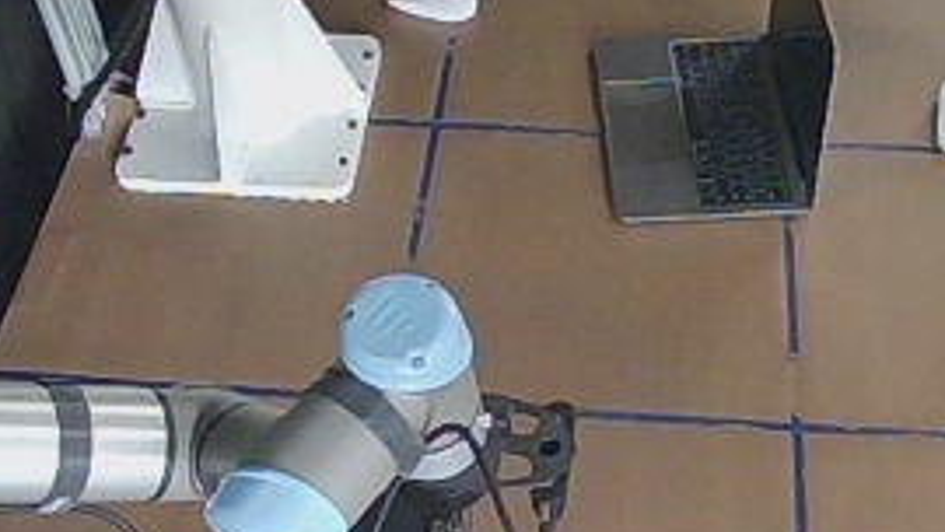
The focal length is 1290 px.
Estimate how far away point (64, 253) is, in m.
1.36
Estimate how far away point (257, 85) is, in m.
1.39
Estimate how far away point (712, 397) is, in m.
1.26
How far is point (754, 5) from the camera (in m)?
1.61
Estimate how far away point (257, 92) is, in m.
1.40
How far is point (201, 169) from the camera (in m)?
1.42
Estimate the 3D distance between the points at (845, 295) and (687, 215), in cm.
19.2
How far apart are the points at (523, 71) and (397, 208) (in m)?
0.26
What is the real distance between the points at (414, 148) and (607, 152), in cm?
21.7
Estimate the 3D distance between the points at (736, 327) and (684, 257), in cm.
10.5
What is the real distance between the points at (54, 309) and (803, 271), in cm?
77.2
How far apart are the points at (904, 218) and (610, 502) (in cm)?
49.1
